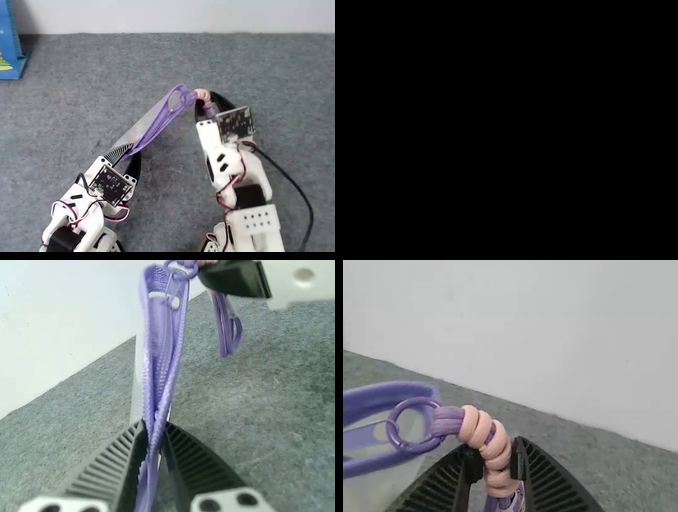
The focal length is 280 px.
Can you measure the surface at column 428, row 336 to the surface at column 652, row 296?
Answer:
around 35.3 cm
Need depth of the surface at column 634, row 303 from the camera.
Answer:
around 39.3 cm
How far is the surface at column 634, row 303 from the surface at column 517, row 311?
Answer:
around 16.9 cm
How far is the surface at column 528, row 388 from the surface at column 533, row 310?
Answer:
around 13.2 cm
